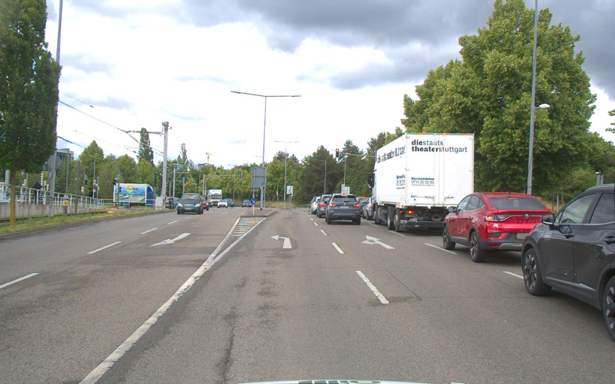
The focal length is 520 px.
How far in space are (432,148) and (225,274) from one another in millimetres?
11701

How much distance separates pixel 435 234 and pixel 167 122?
35299 mm

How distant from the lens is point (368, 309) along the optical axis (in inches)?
266

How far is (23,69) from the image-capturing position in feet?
61.4

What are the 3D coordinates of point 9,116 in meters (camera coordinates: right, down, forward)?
(-10.69, -2.45, 18.25)

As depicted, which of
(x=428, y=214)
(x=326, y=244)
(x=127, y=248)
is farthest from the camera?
(x=428, y=214)

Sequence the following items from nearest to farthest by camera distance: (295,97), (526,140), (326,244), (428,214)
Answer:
(326,244) → (428,214) → (526,140) → (295,97)

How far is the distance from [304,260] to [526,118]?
746 inches

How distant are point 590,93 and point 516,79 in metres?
4.79

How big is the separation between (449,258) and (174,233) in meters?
10.8

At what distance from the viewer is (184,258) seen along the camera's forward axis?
11933 millimetres

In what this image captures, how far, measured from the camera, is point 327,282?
8.90 metres

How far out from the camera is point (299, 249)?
14172 millimetres

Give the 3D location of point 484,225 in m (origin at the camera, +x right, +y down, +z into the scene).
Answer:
(3.80, 0.78, 11.43)

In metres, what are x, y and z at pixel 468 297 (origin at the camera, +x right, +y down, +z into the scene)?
(2.31, 1.53, 7.68)

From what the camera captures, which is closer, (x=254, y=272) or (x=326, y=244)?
(x=254, y=272)

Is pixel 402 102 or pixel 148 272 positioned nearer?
pixel 148 272

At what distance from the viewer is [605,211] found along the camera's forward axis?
6.14 m

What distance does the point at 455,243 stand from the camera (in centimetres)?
1430

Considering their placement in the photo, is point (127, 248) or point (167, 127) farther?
point (167, 127)

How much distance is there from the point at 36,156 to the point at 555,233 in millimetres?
18623

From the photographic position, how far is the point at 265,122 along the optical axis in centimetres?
5268

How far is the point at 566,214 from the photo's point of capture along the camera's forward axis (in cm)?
715
